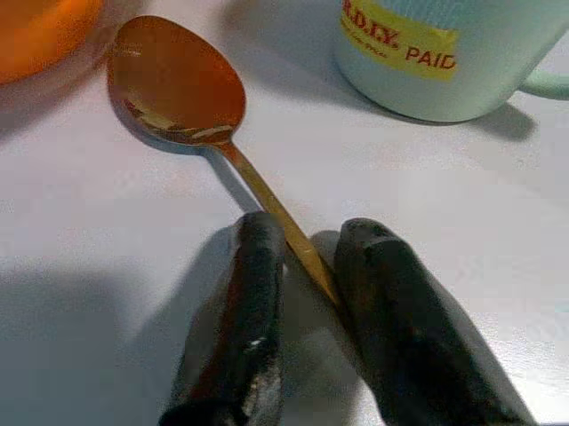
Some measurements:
The estimated depth of the point at (243, 142) from the camera is 12.7 centimetres.
The segment joining the point at (212, 131) and the point at (284, 153) has a length of 2.7 centimetres.
Along the camera's viewing axis, the point at (284, 153) is 12.5 centimetres out.
Comparing the point at (405, 279) and the point at (212, 131), the more distant object is the point at (212, 131).
The camera's distance to the point at (324, 341) comes out to 9.1 centimetres.
The z-distance from the camera to the point at (157, 222) is 10.8 centimetres.
Seen from the camera, the point at (245, 71) lies at a depth of 14.3 centimetres.
distance from the point at (157, 222) to the point at (324, 341) is roughly 5.9 centimetres
